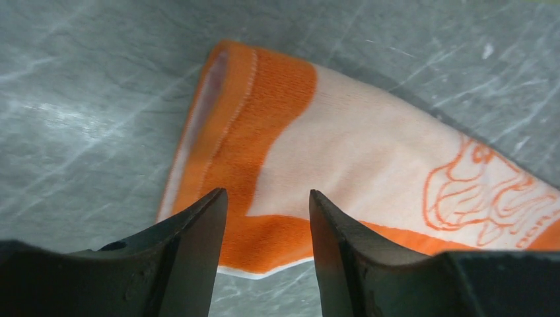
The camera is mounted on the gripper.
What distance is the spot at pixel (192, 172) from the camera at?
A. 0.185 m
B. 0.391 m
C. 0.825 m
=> A. 0.185 m
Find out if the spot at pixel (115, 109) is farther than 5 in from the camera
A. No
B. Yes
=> B. Yes
